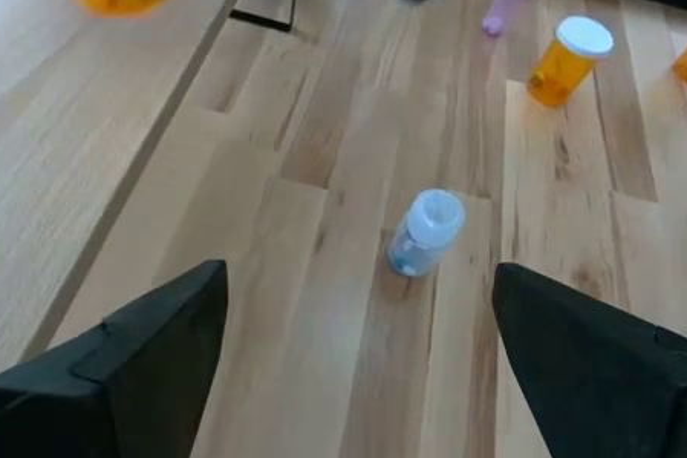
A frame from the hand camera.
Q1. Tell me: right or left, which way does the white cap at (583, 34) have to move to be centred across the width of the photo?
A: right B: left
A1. B

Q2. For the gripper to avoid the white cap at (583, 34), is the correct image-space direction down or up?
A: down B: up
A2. A

